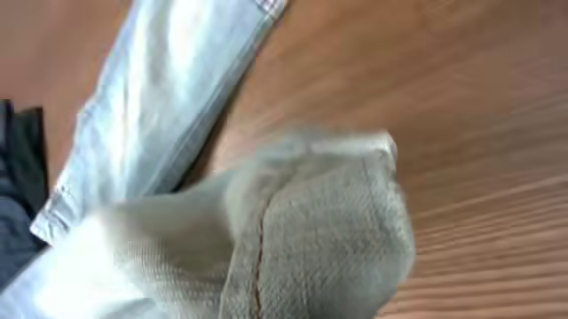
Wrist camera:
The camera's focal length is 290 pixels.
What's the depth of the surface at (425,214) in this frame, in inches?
8.6 inches.
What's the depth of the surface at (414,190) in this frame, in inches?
8.7 inches.
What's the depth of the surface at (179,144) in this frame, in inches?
13.7 inches.
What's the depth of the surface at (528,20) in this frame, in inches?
7.3 inches.
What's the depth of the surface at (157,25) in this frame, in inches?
14.3 inches.
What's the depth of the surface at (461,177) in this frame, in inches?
8.1 inches.
